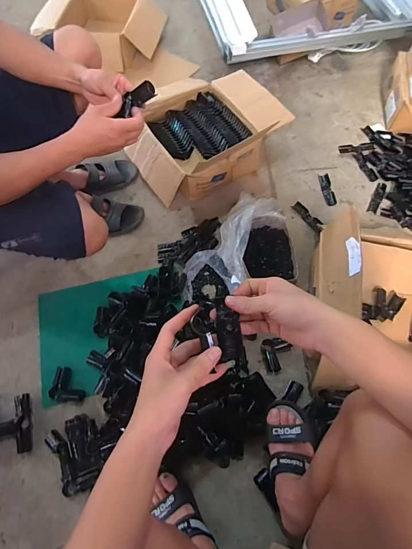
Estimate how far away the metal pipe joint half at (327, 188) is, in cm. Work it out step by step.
Edges: (322, 174), (332, 206)
Real size ≈ 11.4 cm
Size in pixels = sqrt((332 - 322)^2 + (206 - 174)^2) = 34 px
Focal length ≈ 350 px
Depth = focal length * real size / size in pixels = 350 * 11.4 / 34 = 117.4 cm
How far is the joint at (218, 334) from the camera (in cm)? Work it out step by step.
Edges: (223, 297), (237, 371)
Real size ≈ 9.9 cm
Size in pixels = sqrt((237 - 223)^2 + (371 - 297)^2) = 75 px
Depth = focal length * real size / size in pixels = 350 * 9.9 / 75 = 46.2 cm
